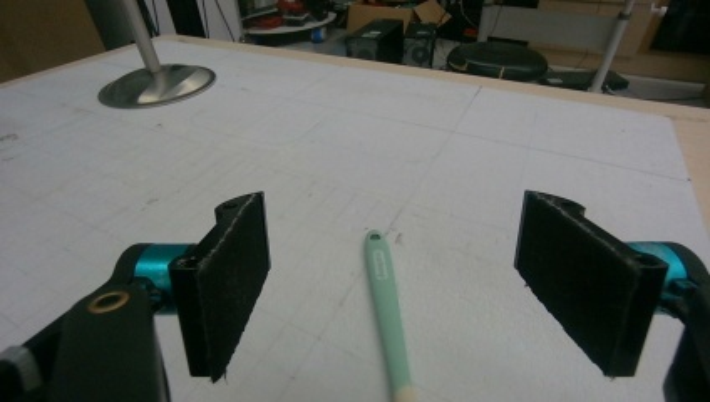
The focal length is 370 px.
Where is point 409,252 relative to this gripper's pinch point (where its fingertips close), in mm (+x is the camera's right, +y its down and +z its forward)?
(27, 28, 128)

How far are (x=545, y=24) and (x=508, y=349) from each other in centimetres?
198.7

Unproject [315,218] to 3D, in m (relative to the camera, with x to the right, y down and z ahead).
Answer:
(-0.029, 0.013, 0.269)

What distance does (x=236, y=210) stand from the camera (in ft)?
0.292

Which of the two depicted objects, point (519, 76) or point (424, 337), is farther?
point (519, 76)

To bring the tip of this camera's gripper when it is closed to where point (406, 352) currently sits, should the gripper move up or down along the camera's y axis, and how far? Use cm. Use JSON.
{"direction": "down", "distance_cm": 7.1}

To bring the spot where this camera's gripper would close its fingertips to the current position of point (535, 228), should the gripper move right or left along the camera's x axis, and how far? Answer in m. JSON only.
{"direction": "right", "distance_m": 0.039}

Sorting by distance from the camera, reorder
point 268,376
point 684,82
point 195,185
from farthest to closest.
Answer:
1. point 684,82
2. point 195,185
3. point 268,376

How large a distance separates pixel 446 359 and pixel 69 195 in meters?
0.320

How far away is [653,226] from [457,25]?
2.936 metres

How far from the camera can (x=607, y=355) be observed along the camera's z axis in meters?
0.070

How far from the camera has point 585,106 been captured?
40.3 centimetres

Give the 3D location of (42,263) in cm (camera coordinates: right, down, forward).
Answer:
(-20.9, 4.3, 24.2)

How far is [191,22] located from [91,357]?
1.664 metres

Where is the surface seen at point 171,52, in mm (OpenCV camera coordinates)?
(-312, -252, 616)

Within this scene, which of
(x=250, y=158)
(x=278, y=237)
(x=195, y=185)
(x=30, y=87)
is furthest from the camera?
(x=30, y=87)

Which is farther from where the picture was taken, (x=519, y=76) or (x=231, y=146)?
(x=519, y=76)

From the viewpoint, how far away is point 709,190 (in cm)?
28.4

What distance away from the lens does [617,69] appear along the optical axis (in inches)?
81.55

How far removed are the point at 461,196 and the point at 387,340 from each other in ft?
0.455

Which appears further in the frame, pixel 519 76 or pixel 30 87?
pixel 519 76

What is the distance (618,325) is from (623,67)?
8.518 feet

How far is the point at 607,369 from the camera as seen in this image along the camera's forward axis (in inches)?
2.77

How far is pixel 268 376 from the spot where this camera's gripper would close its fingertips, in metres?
0.116

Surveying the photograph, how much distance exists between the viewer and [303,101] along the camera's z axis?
1.426 feet

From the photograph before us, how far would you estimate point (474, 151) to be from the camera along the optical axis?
0.336 meters

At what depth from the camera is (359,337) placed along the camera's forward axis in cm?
19.4
